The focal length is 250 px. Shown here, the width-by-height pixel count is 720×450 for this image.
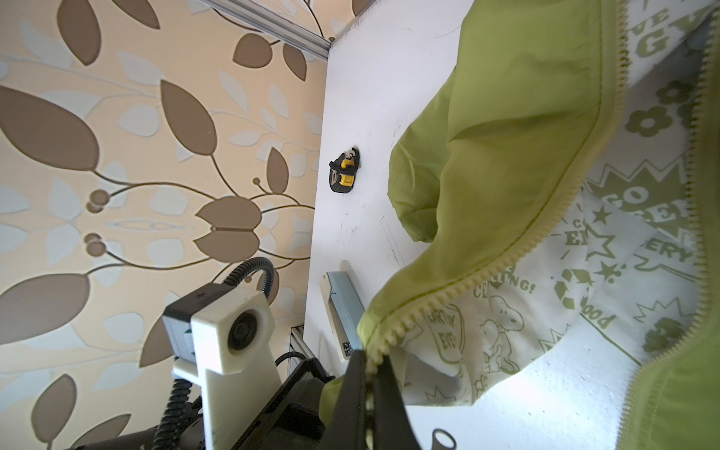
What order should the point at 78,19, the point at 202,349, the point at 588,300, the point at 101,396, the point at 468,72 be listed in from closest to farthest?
the point at 202,349, the point at 588,300, the point at 468,72, the point at 78,19, the point at 101,396

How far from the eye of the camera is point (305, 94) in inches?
27.53

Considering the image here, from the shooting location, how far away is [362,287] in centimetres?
45.3

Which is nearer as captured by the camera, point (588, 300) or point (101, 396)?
point (588, 300)

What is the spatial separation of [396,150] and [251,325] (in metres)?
0.27

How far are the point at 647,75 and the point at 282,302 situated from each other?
0.75m

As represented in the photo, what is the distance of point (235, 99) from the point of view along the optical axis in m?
0.60

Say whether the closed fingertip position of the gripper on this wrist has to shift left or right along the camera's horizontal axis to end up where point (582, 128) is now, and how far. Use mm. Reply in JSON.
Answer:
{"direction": "right", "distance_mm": 132}

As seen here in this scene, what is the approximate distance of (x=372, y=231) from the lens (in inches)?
17.34

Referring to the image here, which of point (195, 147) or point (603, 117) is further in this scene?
point (195, 147)

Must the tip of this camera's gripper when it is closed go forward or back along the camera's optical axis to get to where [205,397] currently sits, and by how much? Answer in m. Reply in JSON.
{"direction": "forward", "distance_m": 0.038}

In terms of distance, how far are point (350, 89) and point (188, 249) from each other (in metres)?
0.50

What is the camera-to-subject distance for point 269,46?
63.8 cm

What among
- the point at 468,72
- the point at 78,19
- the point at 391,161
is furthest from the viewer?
the point at 78,19

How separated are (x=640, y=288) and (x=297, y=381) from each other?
0.805 feet

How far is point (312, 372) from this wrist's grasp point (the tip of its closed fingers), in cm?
10.6

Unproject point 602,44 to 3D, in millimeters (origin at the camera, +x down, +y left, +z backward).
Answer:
(-101, -144, -155)

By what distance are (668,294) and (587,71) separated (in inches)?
5.81

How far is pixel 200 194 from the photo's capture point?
0.58 metres

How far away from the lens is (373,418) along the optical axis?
2.91 inches

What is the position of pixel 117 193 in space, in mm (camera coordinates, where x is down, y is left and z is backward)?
(-47, 504, -504)

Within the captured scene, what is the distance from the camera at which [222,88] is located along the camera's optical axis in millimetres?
587

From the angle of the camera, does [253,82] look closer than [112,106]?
No

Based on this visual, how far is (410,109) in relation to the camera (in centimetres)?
38.2

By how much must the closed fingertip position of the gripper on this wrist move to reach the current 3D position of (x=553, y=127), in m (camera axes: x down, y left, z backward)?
(-0.106, -0.121, -0.070)

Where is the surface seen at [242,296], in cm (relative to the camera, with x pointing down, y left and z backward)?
(4.2, 7.3, -14.6)

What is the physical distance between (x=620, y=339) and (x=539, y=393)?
8.1 centimetres
